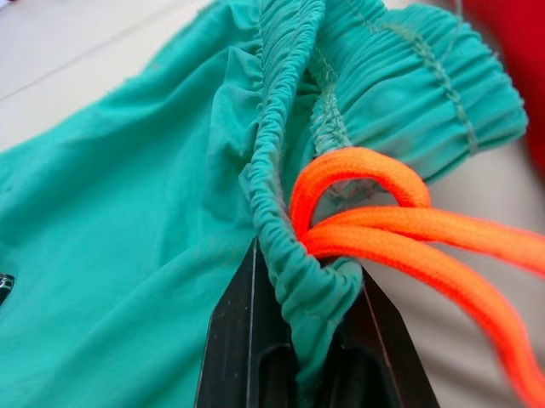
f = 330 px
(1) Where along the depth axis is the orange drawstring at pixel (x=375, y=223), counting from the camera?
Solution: Somewhere near 2.4 in.
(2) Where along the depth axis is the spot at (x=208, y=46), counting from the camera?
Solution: Somewhere near 5.4 in.
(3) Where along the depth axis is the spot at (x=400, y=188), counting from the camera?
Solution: Somewhere near 2.4 in.
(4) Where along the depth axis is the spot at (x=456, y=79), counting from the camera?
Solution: Somewhere near 2.6 in.
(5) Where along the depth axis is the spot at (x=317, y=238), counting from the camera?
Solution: Somewhere near 2.5 in.
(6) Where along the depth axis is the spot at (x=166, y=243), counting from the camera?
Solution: Somewhere near 4.6 in.
